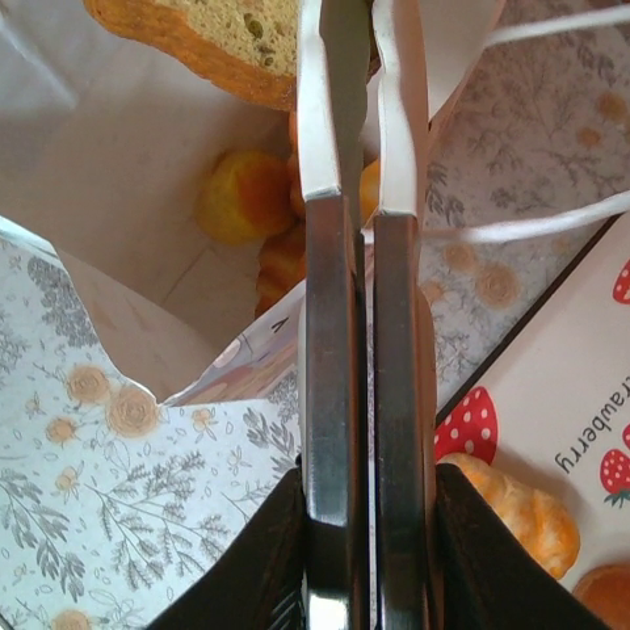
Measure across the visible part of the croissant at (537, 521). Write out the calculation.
Real span: about 9.4 cm
Edges: (476, 458), (575, 560)
Span in the image = sqrt((575 - 476)^2 + (560 - 458)^2) = 142 px
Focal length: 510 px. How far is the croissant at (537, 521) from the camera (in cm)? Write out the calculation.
Depth = focal length * real span / span in the image = 510 * 9.4 / 142 = 33.8 cm
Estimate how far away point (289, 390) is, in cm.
39.9
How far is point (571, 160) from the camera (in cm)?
44.7
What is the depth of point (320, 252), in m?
0.081
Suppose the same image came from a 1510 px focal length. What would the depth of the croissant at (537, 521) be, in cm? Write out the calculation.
Depth = focal length * real span / span in the image = 1510 * 9.4 / 142 = 100.0 cm
